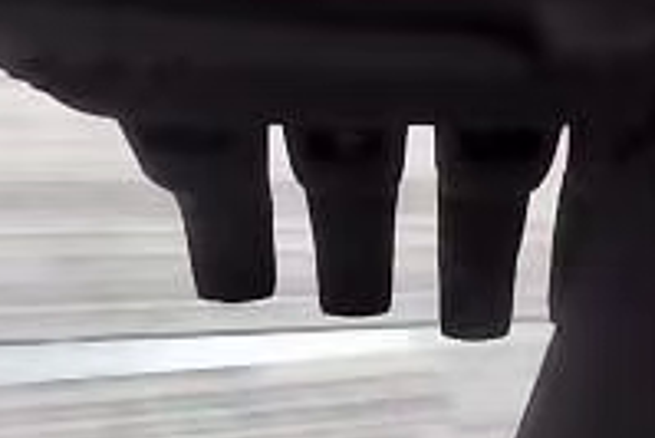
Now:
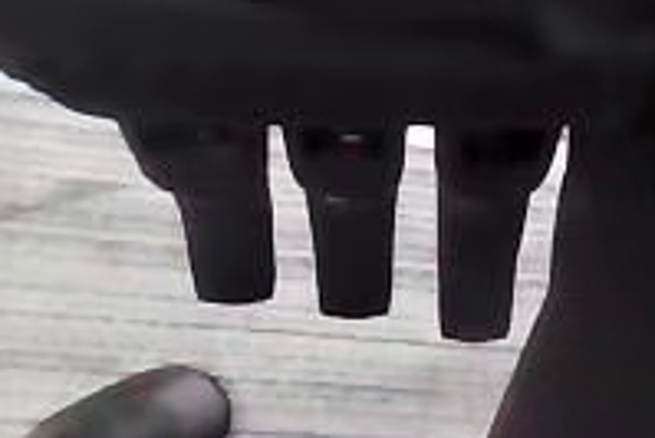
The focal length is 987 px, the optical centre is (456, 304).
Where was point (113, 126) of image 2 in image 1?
moved
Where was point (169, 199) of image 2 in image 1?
moved
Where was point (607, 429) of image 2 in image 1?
out of view
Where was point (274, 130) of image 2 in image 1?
on the gripper
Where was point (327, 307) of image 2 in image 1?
on the gripper
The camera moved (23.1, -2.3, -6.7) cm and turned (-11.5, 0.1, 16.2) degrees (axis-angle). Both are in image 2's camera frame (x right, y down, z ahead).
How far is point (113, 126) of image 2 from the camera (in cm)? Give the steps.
Match in image 1: it moved, so can't triangulate
Depth ≈ 5.5 cm
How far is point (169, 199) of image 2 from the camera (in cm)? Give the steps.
Match in image 1: it moved, so can't triangulate
Depth ≈ 5.6 cm
